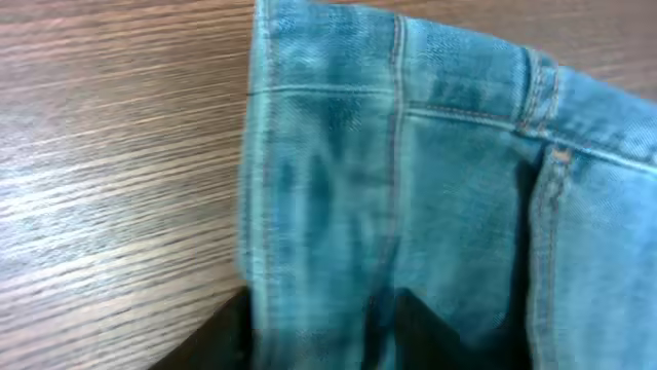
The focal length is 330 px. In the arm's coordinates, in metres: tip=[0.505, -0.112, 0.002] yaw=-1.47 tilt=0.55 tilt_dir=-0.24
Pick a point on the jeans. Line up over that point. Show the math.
Jeans: at (448, 175)
Spot straight below the gripper: (326, 304)
Error right in the picture ≈ 0.040 m
Error up in the picture ≈ 0.038 m
Picture right, in the arm's axes = (cos(yaw), sin(yaw)) = (cos(-1.47), sin(-1.47)) = (0.101, -0.995)
Picture up, in the arm's axes = (-sin(yaw), cos(yaw)) = (0.995, 0.101)
Move = error right · picture right + error up · picture up = 0.040 · (0.101, -0.995) + 0.038 · (0.995, 0.101) = (0.042, -0.036) m
Goal = tip + move = (0.505, -0.112) + (0.042, -0.036) = (0.547, -0.148) m
Distance to move = √(0.042² + (-0.036)²) = 0.055 m
Lined up already (within 0.02 m)? 0.055 ≥ 0.02, so no
